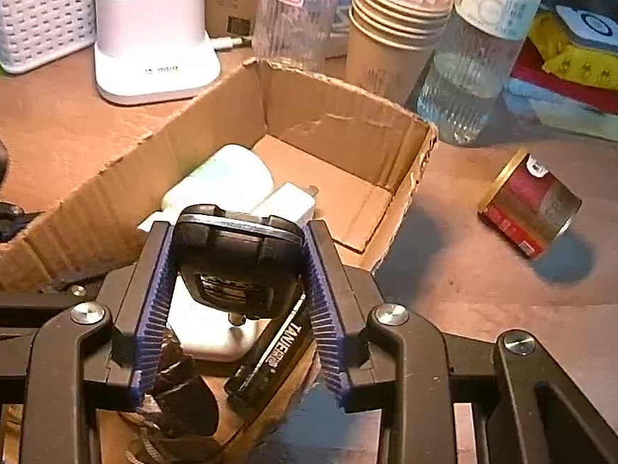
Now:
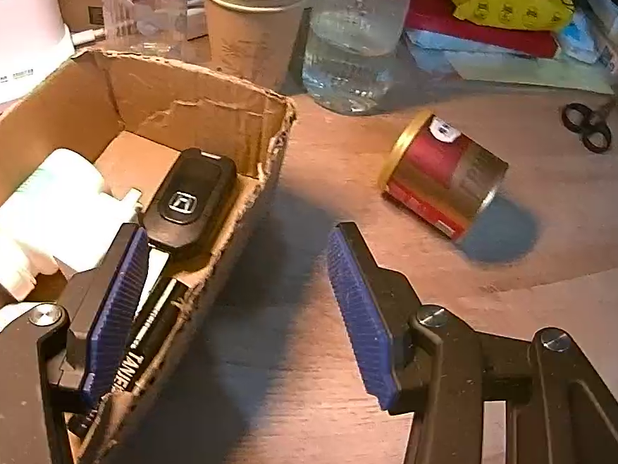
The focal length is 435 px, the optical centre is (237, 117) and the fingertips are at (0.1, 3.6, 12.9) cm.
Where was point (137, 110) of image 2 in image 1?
[287, 117]
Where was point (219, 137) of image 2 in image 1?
[359, 149]
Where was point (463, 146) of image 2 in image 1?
[549, 182]
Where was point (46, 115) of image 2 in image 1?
[216, 112]
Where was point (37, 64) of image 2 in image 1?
[181, 62]
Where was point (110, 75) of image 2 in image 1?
[270, 84]
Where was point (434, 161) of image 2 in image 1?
[527, 192]
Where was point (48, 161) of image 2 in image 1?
[221, 154]
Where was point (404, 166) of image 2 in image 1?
[504, 193]
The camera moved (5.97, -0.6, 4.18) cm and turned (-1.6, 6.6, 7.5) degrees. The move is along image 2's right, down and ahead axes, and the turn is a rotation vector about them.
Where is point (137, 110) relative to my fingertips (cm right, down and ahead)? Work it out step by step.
Same point in image 1: (287, 117)
Lens distortion: small
With the camera's turn undone = (287, 117) rotated by (1.6, -6.6, -7.5) degrees = (236, 102)
Shift in x = 236 - 137 = 99 px
Pixels from centre = 236 - 237 = -1 px
Depth = (focal length · move right - pixels from centre · move ahead) / shift = (435 · 5.97 - (-1) · 4.18) / 99 = (2596.95 - (-4.18)) / 99 = 2601.13 / 99 = 26.3 cm
Right of the camera ≈ -6.2 cm
Down from the camera ≈ -0.5 cm
Offset = (right, down, depth) - fingertips = (-6.2, -0.5, 26.3) - (0.1, 3.6, 12.9) = (-6.3, -4.1, 13.4) cm
Between the fingers? no
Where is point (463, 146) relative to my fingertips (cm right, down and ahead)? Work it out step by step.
Same point in image 1: (549, 182)
Lens distortion: too large to triangulate
Estimated depth ≈ 21.4 cm
Right of the camera ≈ 12.3 cm
Down from the camera ≈ 1.5 cm
Offset = (right, down, depth) - fingertips = (12.3, 1.5, 21.4) - (0.1, 3.6, 12.9) = (12.2, -2.1, 8.5) cm
Between the fingers? no
